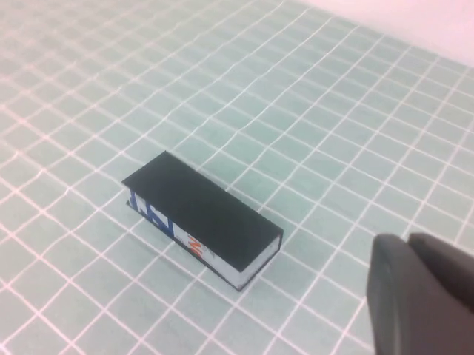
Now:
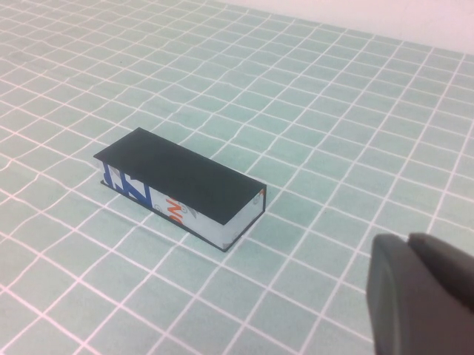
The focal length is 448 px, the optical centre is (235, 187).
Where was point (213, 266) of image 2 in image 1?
[228, 306]
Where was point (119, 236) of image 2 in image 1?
[142, 265]
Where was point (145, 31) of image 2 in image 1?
[174, 20]
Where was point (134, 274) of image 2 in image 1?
[155, 308]
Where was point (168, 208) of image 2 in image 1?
[189, 242]
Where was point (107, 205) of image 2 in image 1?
[131, 230]
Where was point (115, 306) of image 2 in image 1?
[136, 340]
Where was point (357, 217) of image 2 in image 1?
[367, 264]
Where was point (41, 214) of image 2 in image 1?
[70, 235]
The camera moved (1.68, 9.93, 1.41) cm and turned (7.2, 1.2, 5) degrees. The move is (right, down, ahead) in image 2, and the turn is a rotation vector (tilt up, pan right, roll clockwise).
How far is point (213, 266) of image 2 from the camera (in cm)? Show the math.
Match in image 1: (228, 306)
Lens distortion: small
With the camera's turn undone = (228, 306) rotated by (-7.2, -1.2, -5) degrees = (231, 369)
Parallax in y = 369 - 266 = 103 px
Pixels from centre = 369 - 187 = 182 px
Depth = (focal length * move down - pixels from centre * move ahead) / parallax = (448 * 9.93 - 182 * 1.41) / 103 = (4448.64 - 256.62) / 103 = 4192.02 / 103 = 40.7 cm
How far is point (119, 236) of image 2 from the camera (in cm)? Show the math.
Match in image 1: (142, 265)
Lens distortion: small
With the camera's turn undone = (142, 265) rotated by (-7.2, -1.2, -5) degrees = (139, 334)
Parallax in y = 334 - 236 = 98 px
Pixels from centre = 334 - 187 = 147 px
Depth = (focal length * move down - pixels from centre * move ahead) / parallax = (448 * 9.93 - 147 * 1.41) / 98 = (4448.64 - 207.27) / 98 = 4241.37 / 98 = 43.3 cm
